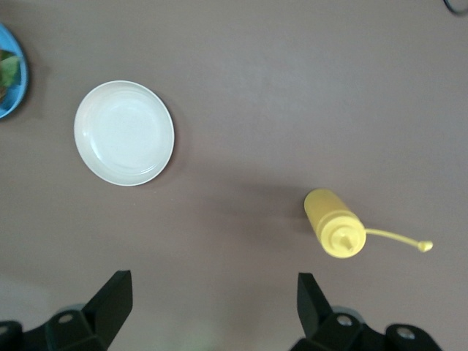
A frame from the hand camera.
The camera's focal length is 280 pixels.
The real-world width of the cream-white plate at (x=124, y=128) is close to 19.9 centimeters.
